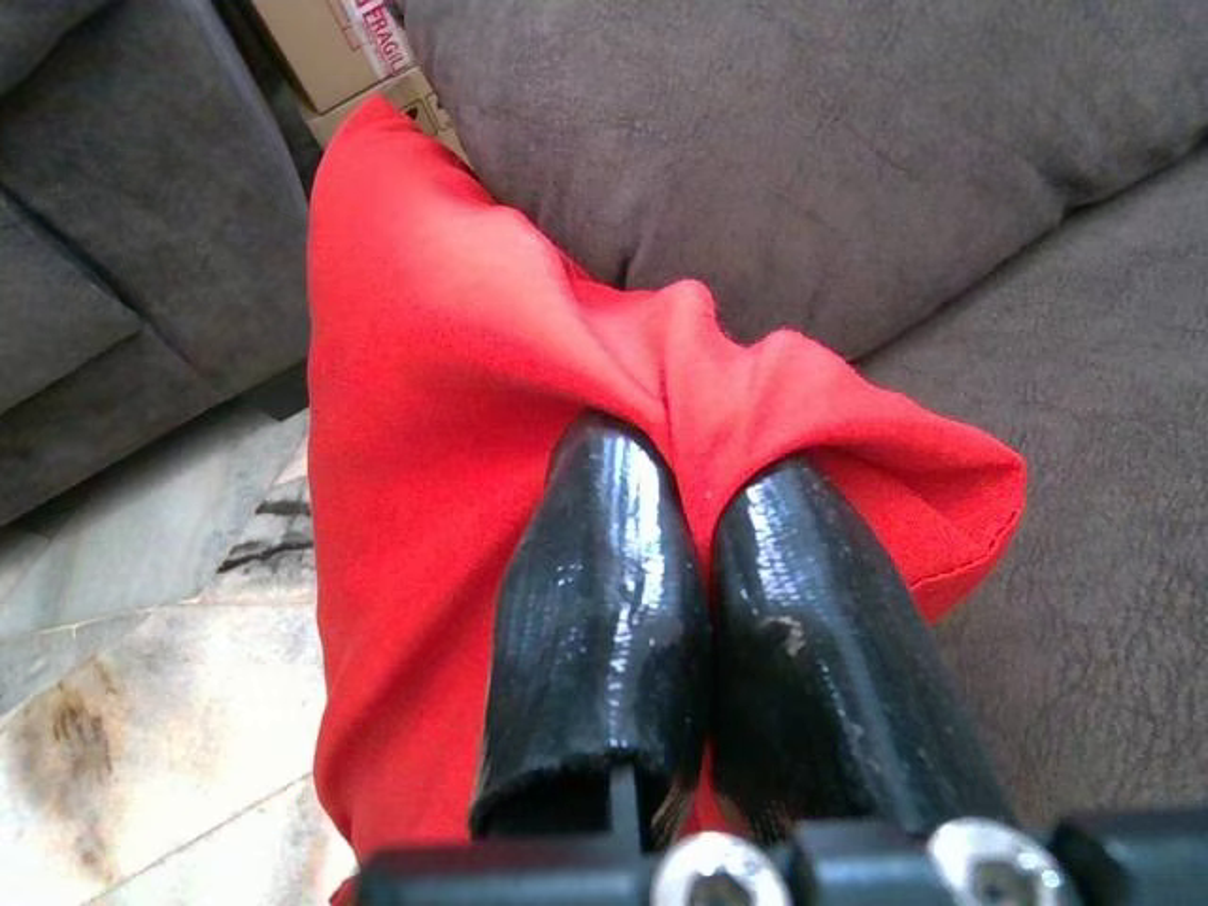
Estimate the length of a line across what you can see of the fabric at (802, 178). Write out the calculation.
Real size ≈ 21.7 cm
Edge pixels: (482, 178), (1140, 178)
Size in the image = 1140 - 482 = 658 px
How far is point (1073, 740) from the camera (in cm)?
18.3
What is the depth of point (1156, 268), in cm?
22.6
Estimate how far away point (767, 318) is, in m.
0.24
